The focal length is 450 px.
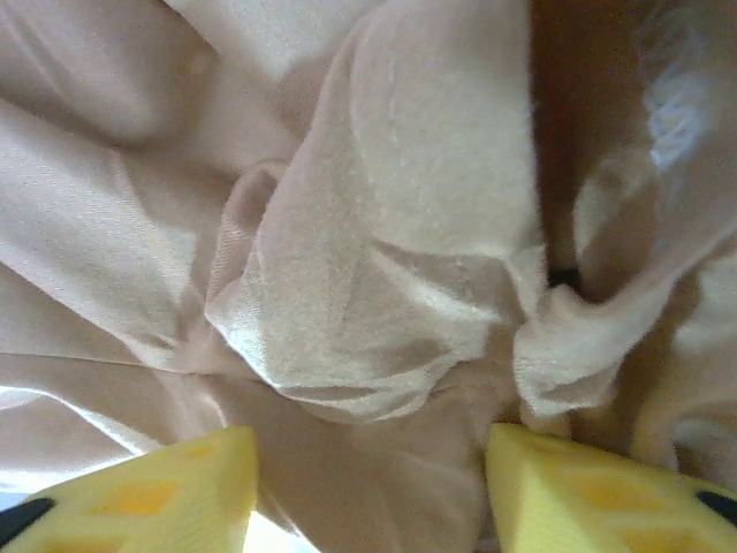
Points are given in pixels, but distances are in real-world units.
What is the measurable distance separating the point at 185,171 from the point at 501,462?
88 millimetres

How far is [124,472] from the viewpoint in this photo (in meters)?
0.071

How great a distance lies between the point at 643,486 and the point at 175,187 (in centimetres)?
10.2

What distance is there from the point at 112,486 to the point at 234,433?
2.2 cm

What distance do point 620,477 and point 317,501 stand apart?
5.8 cm

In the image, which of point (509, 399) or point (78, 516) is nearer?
point (78, 516)

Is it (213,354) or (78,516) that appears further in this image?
(213,354)

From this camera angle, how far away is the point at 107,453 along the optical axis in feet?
0.395

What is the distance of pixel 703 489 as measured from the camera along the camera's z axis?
0.063 m

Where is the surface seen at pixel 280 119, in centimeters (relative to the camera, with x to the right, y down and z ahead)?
(-1.7, -3.2, 9.1)

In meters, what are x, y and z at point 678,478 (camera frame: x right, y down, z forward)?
(0.047, 0.030, 0.066)

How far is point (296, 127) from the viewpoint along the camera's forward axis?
90 mm

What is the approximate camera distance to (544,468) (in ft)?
0.228

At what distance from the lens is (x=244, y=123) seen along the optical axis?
0.095m

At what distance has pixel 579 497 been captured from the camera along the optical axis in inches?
2.45

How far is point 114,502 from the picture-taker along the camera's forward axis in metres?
0.066

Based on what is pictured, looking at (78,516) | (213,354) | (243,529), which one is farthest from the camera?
(213,354)

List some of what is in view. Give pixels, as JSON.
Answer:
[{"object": "shirt", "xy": [380, 265]}]
